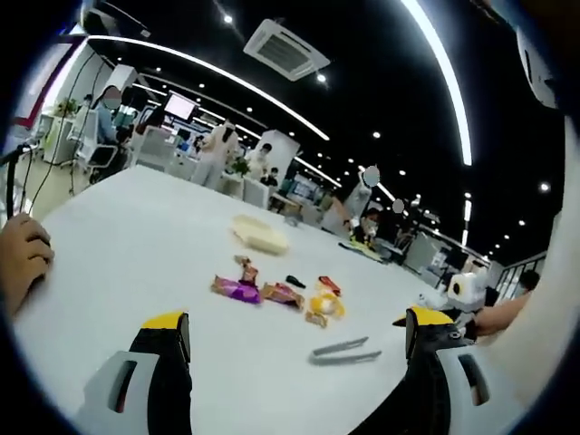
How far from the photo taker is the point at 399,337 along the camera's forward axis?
35.6cm

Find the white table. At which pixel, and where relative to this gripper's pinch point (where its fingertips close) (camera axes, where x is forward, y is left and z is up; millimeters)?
(136, 254), offset (107, 255, 1)

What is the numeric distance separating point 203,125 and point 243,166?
347.6 centimetres

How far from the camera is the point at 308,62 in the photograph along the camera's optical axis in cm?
169.3

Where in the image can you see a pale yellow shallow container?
(260, 233)

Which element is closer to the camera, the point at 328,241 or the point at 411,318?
the point at 411,318

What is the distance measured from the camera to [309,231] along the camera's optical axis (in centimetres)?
126.7

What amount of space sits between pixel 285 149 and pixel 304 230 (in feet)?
16.527

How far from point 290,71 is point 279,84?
123.2cm

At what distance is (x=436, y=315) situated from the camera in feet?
0.238

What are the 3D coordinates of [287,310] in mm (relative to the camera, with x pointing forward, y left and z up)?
(318, 12, -153)

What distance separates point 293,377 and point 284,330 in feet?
0.291

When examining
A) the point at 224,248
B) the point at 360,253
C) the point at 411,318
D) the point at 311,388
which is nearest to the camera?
the point at 411,318

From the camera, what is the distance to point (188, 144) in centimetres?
496.3

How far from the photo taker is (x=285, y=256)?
0.586 metres

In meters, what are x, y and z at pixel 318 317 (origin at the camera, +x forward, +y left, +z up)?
(0.316, -0.043, -0.169)

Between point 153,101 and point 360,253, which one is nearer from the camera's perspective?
point 360,253

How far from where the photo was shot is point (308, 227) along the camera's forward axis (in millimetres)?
1433

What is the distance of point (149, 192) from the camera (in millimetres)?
500
